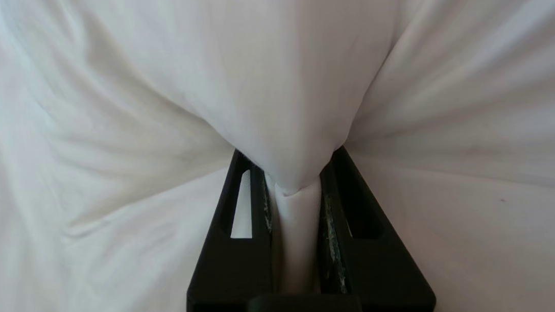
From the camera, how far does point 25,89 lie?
0.229 metres

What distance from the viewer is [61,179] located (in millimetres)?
228

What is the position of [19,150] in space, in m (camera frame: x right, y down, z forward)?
(-0.188, -0.004, 0.230)

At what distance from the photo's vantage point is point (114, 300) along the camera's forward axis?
22.8 cm

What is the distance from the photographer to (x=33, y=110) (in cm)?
22.9

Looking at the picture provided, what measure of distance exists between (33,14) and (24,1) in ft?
0.040

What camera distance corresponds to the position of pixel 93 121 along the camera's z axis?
19.8cm

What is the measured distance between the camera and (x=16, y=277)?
0.231m

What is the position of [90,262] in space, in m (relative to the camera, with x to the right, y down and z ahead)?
(-0.135, 0.076, 0.231)

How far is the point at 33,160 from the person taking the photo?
0.230 m

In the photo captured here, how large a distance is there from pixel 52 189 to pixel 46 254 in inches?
1.87

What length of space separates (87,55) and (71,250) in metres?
0.139

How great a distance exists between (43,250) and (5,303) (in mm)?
49

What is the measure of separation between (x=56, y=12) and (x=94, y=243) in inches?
6.29

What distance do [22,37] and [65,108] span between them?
0.066m

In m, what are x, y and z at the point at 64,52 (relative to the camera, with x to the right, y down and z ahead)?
(-0.138, -0.067, 0.205)

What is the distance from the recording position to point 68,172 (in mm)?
226

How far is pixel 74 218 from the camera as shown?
0.755 feet
